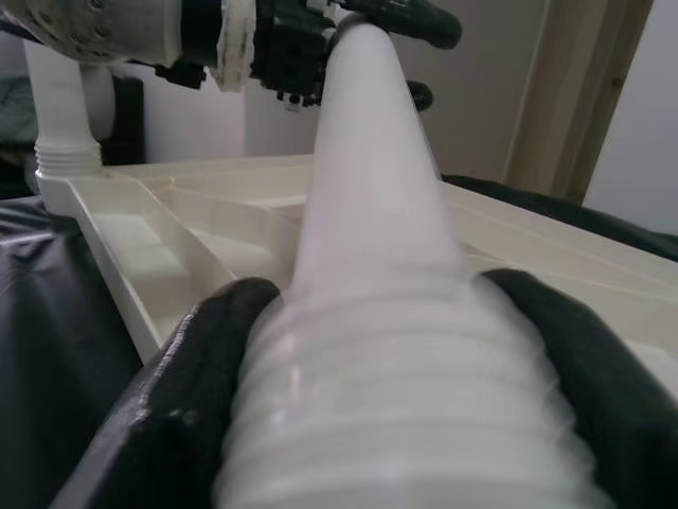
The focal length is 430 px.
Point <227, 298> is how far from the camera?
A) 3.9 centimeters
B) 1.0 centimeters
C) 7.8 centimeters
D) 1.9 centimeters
C
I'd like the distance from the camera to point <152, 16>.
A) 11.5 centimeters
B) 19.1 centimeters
B
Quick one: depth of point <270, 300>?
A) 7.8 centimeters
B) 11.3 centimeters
A
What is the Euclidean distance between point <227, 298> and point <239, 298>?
0.2 centimeters
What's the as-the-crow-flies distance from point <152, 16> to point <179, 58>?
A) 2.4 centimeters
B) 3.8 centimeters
A
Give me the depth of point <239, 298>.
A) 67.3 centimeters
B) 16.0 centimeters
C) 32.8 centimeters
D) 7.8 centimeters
D
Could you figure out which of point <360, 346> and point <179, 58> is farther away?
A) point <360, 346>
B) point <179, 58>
B
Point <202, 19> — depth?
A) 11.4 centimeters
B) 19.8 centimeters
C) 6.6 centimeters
B
